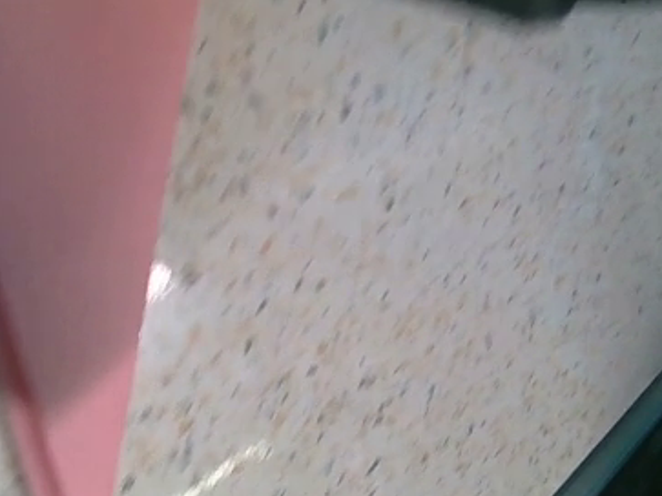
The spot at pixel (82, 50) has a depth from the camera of 10.1 centimetres.
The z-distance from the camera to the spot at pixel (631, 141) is 25.2 centimetres.
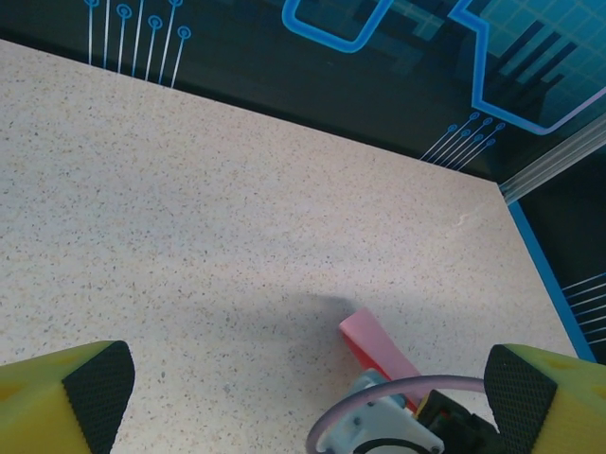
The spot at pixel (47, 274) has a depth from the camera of 35.0 centimetres.
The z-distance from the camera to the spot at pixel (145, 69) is 53.7 centimetres.
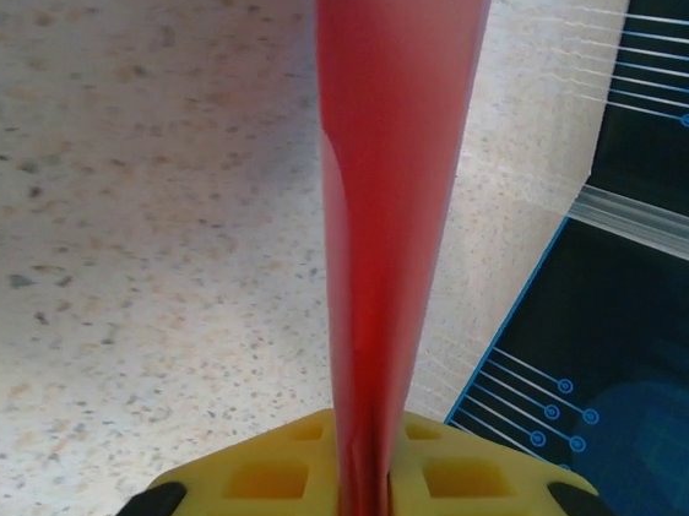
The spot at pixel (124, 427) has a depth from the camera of 15.3 centimetres.
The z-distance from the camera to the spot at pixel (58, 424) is 13.3 centimetres.
